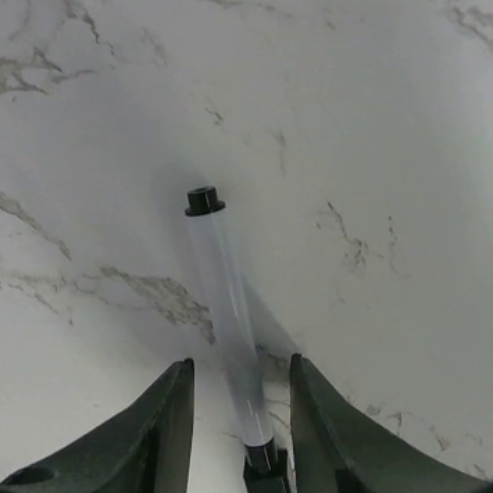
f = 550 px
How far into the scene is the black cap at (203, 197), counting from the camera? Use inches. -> 5.1
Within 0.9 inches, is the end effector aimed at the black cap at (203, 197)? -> No
